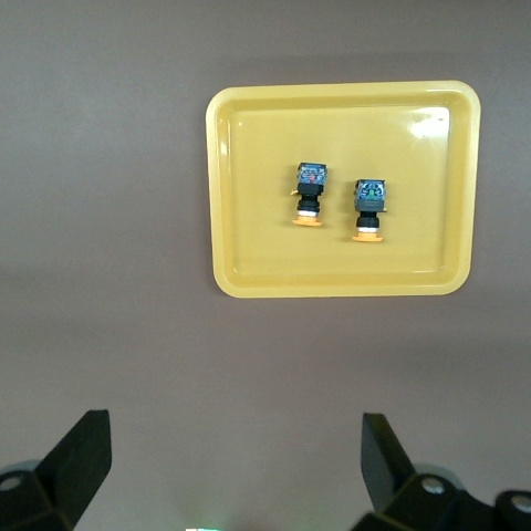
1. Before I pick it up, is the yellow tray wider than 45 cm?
no
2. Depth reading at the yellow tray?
The distance between the lens and the yellow tray is 54.6 cm.
